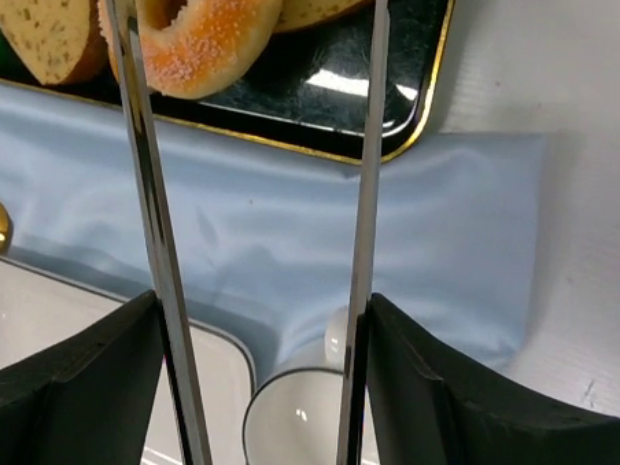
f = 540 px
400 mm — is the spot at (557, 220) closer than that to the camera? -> yes
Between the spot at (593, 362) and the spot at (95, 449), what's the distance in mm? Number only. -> 241
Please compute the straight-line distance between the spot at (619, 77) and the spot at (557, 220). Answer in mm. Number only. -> 65
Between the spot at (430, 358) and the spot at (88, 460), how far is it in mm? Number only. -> 62
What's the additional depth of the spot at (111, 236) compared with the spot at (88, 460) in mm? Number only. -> 264
